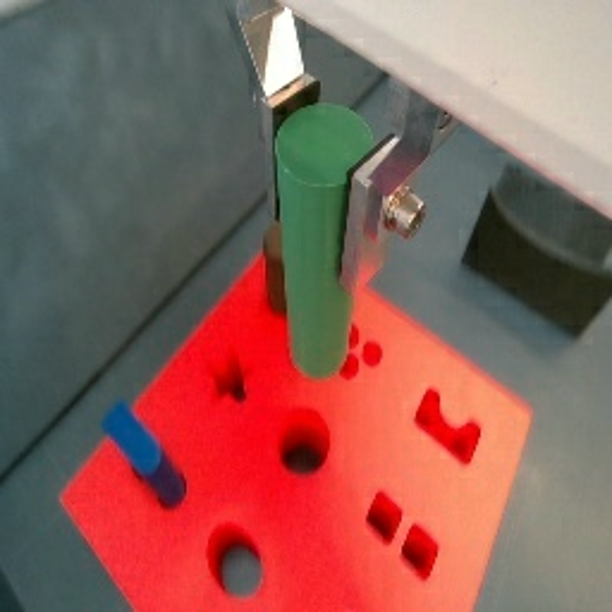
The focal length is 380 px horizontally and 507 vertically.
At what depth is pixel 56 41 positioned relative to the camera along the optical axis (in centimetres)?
31.0

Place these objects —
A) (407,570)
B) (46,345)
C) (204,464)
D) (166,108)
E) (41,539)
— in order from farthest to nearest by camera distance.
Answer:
(166,108), (46,345), (41,539), (204,464), (407,570)

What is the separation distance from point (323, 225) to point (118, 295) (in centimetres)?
27.4

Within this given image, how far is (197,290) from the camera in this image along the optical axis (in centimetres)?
37.6

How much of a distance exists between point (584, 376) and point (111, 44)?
0.483 metres

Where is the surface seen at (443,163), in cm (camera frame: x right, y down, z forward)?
(18.2, -13.7, 46.9)

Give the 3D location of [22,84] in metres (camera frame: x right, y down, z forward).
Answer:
(-0.220, -0.134, 0.296)

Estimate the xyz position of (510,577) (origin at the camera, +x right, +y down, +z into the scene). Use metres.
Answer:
(0.150, 0.143, 0.263)

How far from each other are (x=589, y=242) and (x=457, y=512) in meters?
0.291

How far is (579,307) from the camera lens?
335mm

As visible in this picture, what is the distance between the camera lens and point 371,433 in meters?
0.259

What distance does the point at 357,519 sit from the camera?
233mm

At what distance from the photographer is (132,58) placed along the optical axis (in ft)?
1.132

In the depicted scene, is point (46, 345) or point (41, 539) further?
point (46, 345)

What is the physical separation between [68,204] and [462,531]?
35.2 cm

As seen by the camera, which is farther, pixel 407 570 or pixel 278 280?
pixel 278 280

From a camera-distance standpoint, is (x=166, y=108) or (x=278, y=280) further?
(x=166, y=108)

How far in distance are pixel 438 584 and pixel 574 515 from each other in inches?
5.66

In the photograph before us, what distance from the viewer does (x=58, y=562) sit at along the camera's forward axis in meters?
0.265

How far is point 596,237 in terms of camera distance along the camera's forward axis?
38.2 cm

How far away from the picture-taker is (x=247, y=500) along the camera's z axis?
23.8 cm

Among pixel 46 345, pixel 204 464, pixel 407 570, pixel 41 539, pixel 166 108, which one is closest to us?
pixel 407 570

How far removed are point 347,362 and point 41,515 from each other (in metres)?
0.248
